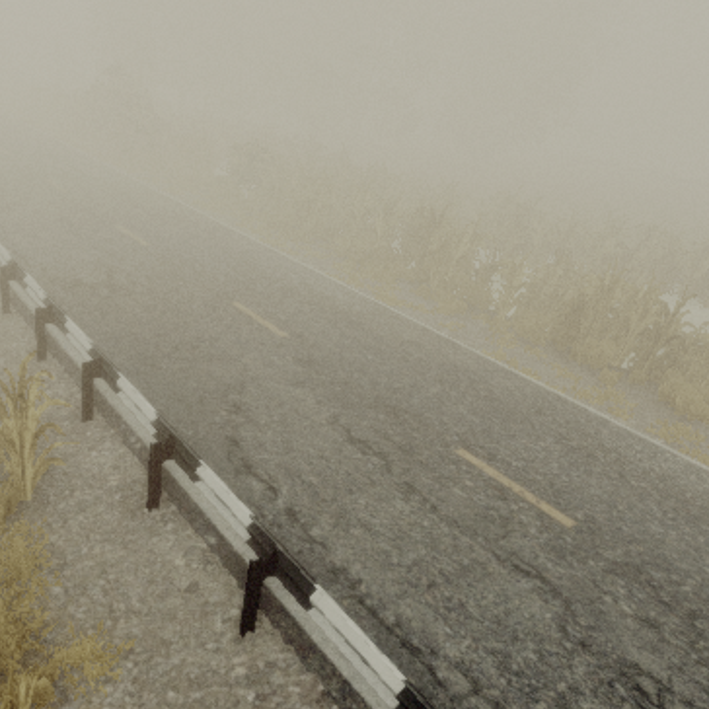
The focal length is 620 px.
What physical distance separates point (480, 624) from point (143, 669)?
3114 millimetres

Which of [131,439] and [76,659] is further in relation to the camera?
[131,439]

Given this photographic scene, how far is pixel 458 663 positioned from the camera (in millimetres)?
5441

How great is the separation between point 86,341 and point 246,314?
4088 millimetres

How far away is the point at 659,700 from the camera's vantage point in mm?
5513

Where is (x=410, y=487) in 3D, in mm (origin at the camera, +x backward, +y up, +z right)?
(-7697, -1667, 646)

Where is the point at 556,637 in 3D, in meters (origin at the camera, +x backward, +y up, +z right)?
(-5.93, -2.68, 1.85)

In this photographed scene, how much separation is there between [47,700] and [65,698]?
13 cm

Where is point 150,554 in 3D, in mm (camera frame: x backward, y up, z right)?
(-6078, -2071, -2108)

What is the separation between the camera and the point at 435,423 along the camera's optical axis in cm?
937

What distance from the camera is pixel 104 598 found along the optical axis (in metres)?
5.43

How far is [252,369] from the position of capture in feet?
32.5

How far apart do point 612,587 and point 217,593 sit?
13.5 ft

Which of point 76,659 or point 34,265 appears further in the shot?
point 34,265

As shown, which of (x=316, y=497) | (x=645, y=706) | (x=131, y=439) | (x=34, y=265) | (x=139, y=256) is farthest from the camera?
(x=139, y=256)

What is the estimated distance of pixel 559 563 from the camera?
22.8 feet

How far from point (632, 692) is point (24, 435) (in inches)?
244

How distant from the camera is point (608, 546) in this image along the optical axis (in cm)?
741

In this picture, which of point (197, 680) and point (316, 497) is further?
point (316, 497)

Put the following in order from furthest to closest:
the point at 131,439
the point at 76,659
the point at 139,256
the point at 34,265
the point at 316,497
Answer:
the point at 139,256 > the point at 34,265 > the point at 131,439 > the point at 316,497 > the point at 76,659

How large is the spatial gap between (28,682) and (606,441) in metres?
8.64
